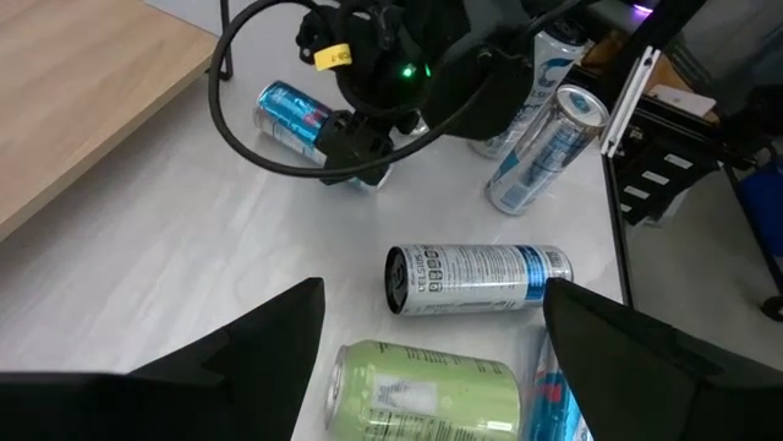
If this photo were rotated a quarter turn clockwise, which part would the silver-blue can at (569, 123) end up in, top or bottom? bottom
Suppose a bug flipped the camera feed horizontally. Would the silver-blue can at (569, 123) then show up to the left or right of the blue-tabbed can at (289, 115)? left
